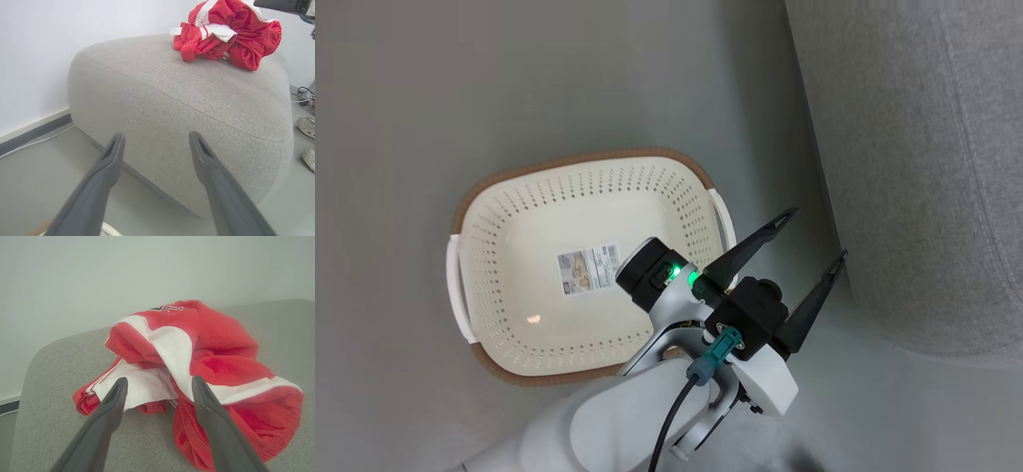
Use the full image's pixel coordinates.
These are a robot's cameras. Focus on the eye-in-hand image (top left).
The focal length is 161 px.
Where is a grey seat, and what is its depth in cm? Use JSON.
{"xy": [196, 98], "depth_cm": 28.2}
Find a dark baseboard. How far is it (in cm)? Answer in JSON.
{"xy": [9, 144], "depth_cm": 48.5}
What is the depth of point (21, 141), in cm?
50.7
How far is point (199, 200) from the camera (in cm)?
30.4
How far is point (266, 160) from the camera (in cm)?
23.9
